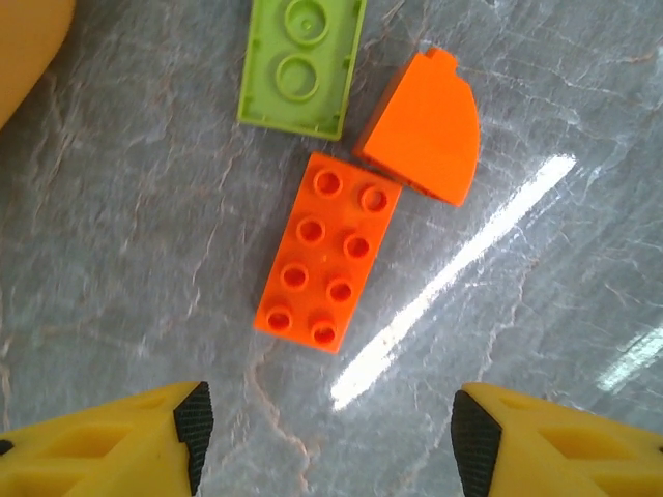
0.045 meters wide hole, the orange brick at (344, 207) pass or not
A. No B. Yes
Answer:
B.
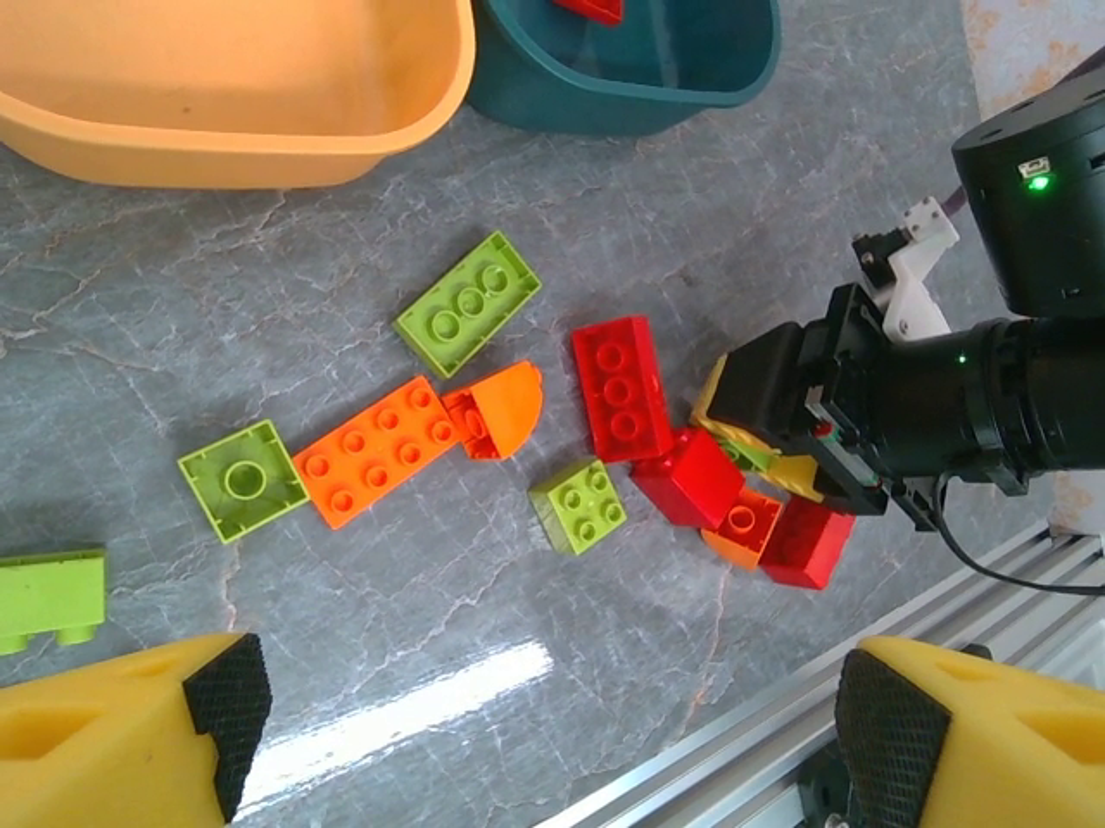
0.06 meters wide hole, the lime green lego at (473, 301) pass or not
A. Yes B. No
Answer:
A.
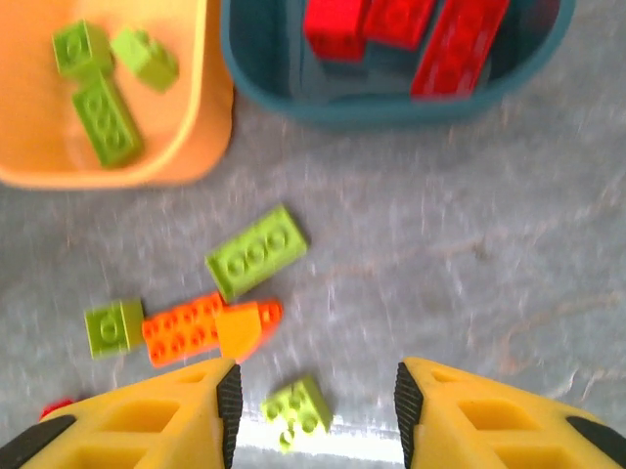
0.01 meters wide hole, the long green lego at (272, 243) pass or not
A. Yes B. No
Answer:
B.
